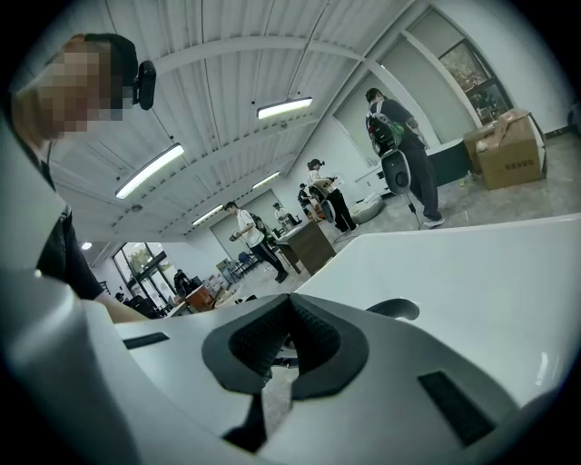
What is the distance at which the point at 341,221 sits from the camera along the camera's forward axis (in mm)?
2617

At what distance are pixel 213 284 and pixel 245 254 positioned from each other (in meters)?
1.645

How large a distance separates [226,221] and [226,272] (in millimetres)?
1782

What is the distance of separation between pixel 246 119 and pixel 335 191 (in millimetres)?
2101

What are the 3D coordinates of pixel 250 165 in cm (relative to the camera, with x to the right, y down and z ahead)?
(-126.1, -185.0, 376.7)

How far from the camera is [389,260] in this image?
0.734 metres

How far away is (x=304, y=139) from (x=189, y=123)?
3.406 m

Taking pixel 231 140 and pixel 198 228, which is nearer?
pixel 231 140

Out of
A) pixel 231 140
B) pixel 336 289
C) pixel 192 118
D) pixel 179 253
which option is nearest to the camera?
pixel 336 289

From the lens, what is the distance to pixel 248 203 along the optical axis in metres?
4.453

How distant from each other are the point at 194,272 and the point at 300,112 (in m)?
5.744

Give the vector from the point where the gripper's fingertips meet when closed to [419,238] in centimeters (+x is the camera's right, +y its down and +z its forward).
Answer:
(62.3, -0.3, 41.9)

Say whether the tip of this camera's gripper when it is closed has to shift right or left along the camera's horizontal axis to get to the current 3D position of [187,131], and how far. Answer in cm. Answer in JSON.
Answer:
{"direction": "left", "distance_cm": 153.7}

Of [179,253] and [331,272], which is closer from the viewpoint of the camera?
[331,272]

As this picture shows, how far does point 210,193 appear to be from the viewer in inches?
142.92

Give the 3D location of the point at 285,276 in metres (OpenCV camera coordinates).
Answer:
(-0.141, 0.944, 2.593)

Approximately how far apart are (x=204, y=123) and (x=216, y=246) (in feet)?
12.291

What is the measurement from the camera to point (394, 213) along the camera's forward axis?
201.3 cm

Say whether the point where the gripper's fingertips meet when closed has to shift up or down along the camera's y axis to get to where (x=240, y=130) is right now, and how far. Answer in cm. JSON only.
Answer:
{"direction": "up", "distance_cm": 192.8}

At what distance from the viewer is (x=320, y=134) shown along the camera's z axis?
3.614 meters

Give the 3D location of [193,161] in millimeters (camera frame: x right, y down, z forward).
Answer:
(-1864, -1264, 2112)

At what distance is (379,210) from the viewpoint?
2.481 metres

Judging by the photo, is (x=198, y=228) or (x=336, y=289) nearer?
(x=336, y=289)

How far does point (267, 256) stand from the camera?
253.9cm

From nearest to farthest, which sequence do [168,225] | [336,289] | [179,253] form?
[336,289] → [168,225] → [179,253]

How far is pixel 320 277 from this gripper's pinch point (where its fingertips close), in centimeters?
82.3

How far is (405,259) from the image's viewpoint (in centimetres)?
62.9
